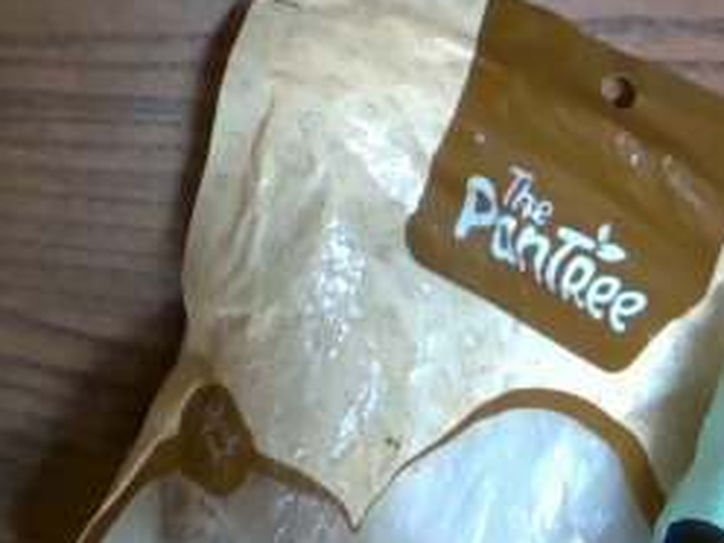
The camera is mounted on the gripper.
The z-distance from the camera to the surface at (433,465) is 19.8 centimeters.
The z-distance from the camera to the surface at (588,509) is 22.1 centimeters.
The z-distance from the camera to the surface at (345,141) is 17.9 centimeters.
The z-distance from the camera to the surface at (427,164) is 18.5 centimeters.
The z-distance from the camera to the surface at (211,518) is 18.5 centimeters.
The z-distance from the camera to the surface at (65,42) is 19.0 centimeters.
